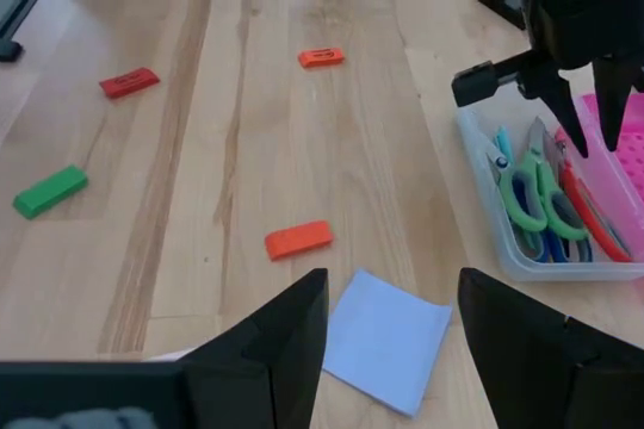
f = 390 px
**A curtain drawn sideways across the camera's view hides the red eraser @ (x=135, y=81) sooner than the scissors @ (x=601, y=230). Was it drawn from the left or right? Return JSON.**
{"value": "left"}

**If a crop mistakenly cut the thin green eraser @ (x=66, y=182) out of the photo, which half was kept, left or right? Return JSON.**
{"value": "right"}

**Suppose a grasp at the current spot misses the red eraser @ (x=135, y=81). Seen from the camera, which side of the red eraser @ (x=135, y=81) did the empty grasp land on, left or right? Return JSON.**
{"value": "right"}

**Suppose the arm on whichever side of the frame is closer handles the scissors. Is that the left-side arm? Return JSON.**
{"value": "no"}

**In a left-right mirrored copy of the photo, which side of the pale blue notepad is the thin green eraser @ (x=66, y=182) on, right or left? Return JSON.**
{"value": "right"}

